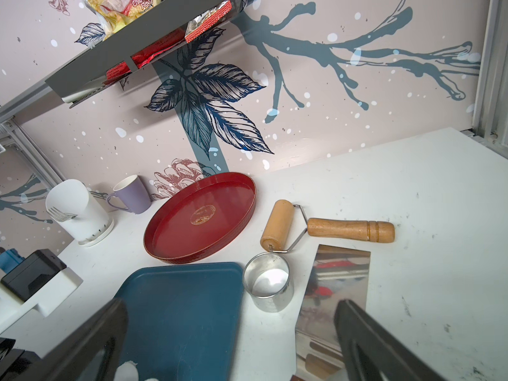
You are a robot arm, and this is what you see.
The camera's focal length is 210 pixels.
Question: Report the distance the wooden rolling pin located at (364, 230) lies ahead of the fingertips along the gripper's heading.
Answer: 18.9 centimeters.

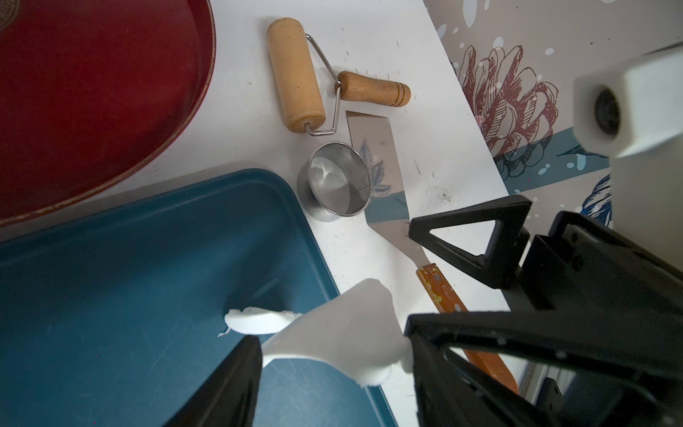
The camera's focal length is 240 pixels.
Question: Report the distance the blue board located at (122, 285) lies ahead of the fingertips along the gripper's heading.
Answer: 5.5 centimeters.

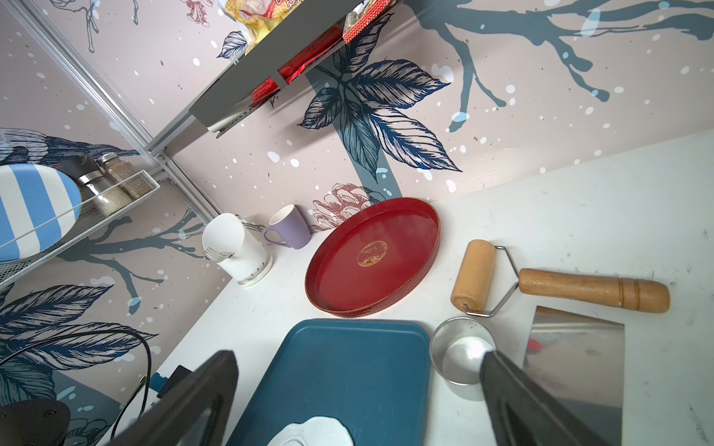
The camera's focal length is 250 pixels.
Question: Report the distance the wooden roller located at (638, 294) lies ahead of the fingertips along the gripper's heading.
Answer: 12.0 centimeters.

